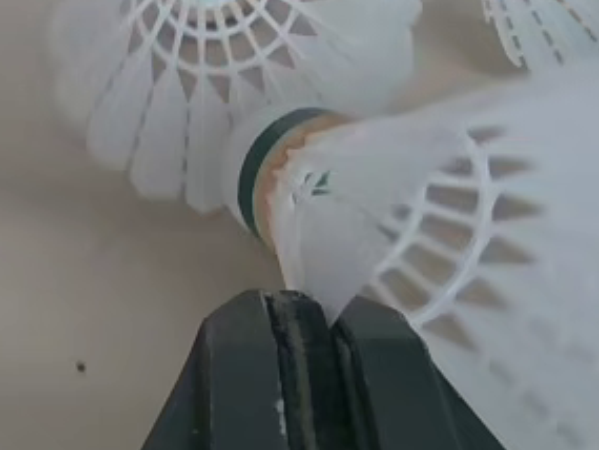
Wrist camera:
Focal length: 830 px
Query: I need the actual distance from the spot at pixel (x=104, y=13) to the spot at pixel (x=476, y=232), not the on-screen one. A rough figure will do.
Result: About 83 mm
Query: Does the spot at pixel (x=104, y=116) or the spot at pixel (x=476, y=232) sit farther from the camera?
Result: The spot at pixel (x=104, y=116)
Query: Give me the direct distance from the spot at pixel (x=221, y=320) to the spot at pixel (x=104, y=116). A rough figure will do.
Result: About 79 mm
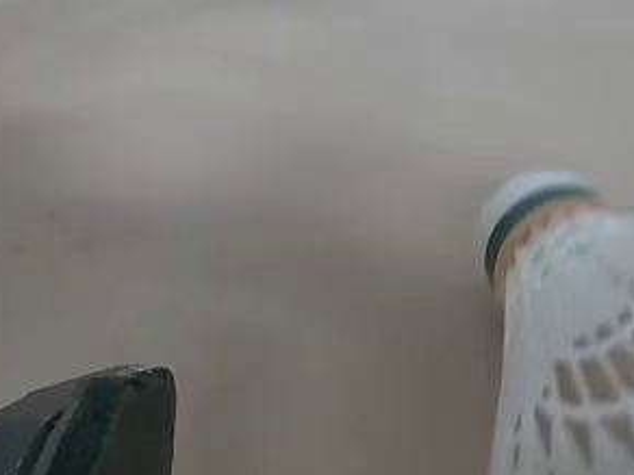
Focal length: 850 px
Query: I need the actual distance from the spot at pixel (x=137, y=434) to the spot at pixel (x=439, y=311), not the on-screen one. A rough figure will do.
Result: About 79 mm
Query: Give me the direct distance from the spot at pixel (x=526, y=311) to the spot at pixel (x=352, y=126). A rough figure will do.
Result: About 73 mm
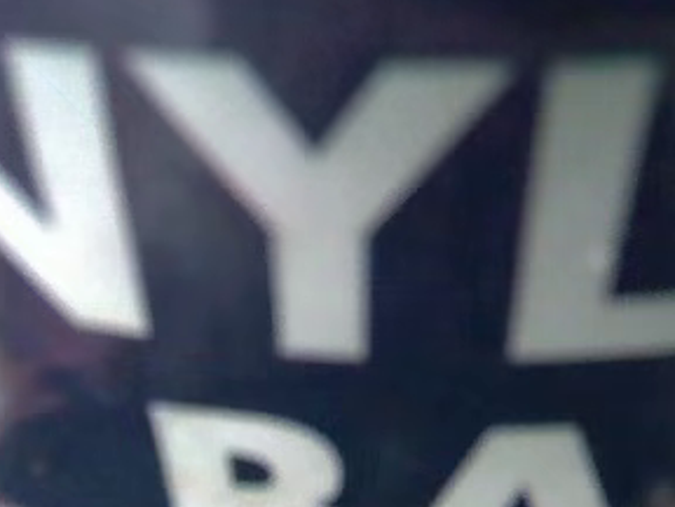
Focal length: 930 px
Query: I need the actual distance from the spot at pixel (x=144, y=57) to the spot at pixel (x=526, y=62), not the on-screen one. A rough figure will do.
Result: About 15 mm
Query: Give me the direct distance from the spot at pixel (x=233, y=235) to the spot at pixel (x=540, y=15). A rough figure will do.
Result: About 16 mm
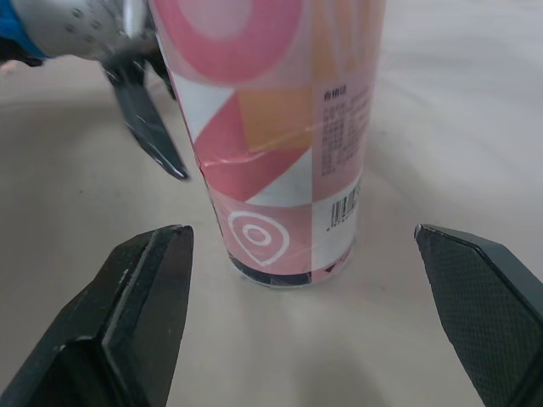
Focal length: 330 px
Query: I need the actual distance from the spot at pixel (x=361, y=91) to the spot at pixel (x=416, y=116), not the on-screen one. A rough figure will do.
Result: About 155 mm
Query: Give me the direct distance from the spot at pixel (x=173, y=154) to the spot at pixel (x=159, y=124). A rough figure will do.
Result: About 18 mm
